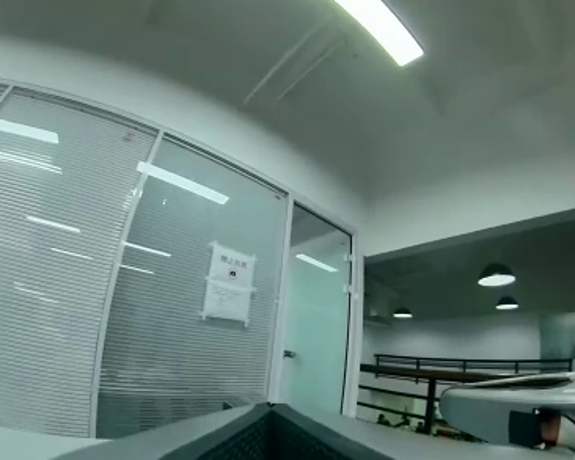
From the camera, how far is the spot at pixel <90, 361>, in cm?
87.4 cm.
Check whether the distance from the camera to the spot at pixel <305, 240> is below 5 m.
Yes.
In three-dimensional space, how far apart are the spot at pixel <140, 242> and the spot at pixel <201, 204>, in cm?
50.0 cm.
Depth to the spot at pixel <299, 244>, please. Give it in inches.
101.1 in.
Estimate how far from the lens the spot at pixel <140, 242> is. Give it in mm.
1278 mm.
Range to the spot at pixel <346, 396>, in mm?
1998 mm.
